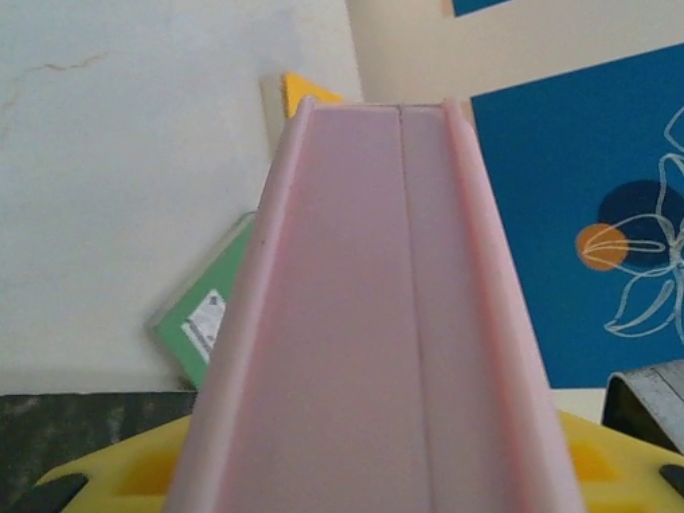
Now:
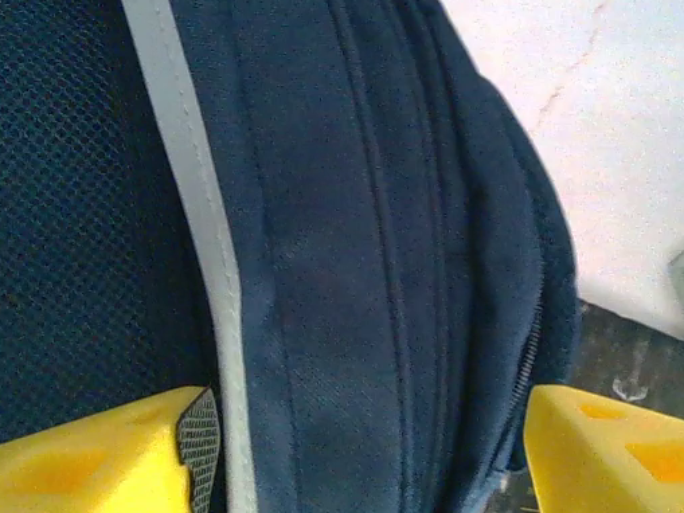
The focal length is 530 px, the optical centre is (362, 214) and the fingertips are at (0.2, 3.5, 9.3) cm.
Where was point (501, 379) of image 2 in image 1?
out of view
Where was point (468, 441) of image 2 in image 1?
out of view
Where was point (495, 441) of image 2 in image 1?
out of view
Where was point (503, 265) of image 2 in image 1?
out of view
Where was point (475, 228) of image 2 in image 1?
out of view
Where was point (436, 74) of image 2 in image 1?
out of view
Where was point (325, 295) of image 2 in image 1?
out of view
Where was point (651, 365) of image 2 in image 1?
[131, 425]
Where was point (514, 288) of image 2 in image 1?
out of view
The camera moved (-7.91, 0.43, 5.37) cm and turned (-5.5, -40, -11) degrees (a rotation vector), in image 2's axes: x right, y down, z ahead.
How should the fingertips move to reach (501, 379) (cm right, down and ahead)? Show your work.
Same point in image 1: out of view, so can't triangulate
Estimated depth ≈ 17.6 cm
Right of the camera = (x − centre x) × depth / focal length = (501 − 362) × 17.6 / 530 = 4.6 cm
Down from the camera = (y − centre y) × depth / focal length = (379 − 214) × 17.6 / 530 = 5.5 cm
From the fingertips = (right, down, depth) − fingertips = (4.6, 5.5, 17.6) − (0.2, 3.5, 9.3) = (4.4, 2.0, 8.3) cm
Would the fingertips close on that exact spot? no
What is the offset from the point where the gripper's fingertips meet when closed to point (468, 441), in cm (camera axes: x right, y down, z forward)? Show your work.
Same point in image 1: out of view, so can't triangulate
Estimated depth ≈ 17.6 cm
Right of the camera = (x − centre x) × depth / focal length = (468 − 362) × 17.6 / 530 = 3.5 cm
Down from the camera = (y − centre y) × depth / focal length = (441 − 214) × 17.6 / 530 = 7.5 cm
From the fingertips = (right, down, depth) − fingertips = (3.5, 7.5, 17.6) − (0.2, 3.5, 9.3) = (3.3, 4.0, 8.3) cm
Would the fingertips close on that exact spot? no
